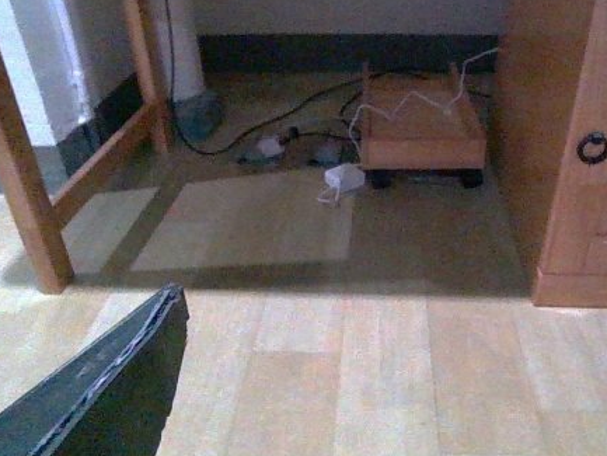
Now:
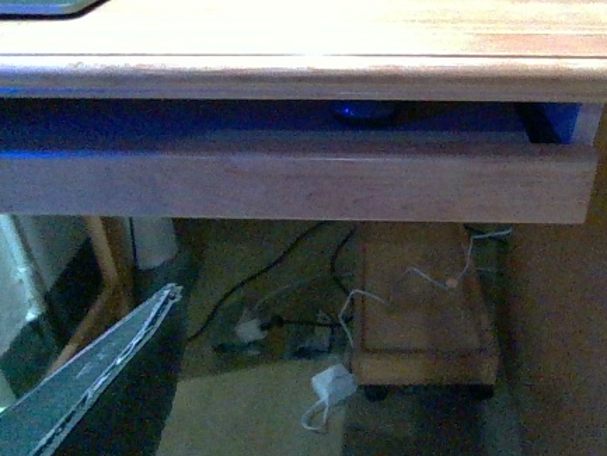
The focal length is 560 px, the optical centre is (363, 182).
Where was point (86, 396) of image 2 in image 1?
on the gripper
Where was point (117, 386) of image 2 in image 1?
on the gripper
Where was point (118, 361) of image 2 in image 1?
on the gripper
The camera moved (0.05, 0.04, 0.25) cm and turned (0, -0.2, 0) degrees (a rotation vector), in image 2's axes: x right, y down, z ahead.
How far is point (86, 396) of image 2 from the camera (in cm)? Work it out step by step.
Same point in image 1: it moves with the camera, so can't triangulate
Depth ≈ 7.1 cm
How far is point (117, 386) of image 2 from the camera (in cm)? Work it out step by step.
Same point in image 1: it moves with the camera, so can't triangulate
Depth ≈ 7.6 cm
